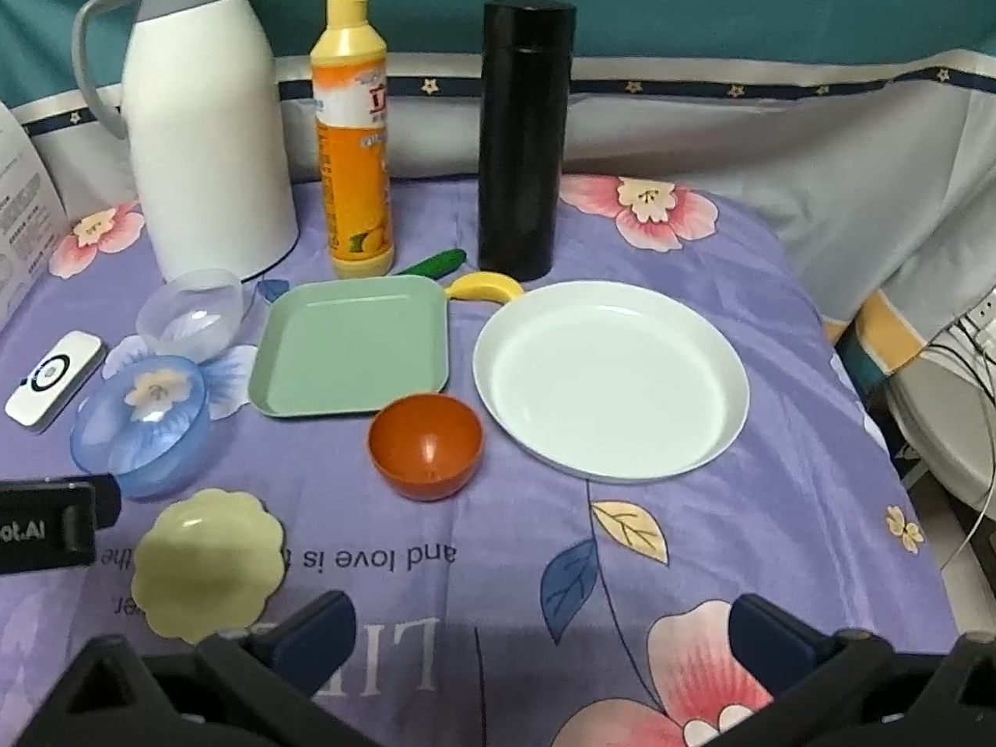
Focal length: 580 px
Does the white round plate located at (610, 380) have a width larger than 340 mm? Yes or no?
no

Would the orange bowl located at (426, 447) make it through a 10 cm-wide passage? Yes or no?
yes

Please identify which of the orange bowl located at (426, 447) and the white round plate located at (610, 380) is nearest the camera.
orange bowl

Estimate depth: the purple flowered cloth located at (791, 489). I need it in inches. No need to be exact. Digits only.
14

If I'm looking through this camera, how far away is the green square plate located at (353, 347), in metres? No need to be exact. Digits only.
0.40

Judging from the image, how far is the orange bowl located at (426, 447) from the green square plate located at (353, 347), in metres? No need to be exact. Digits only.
0.12

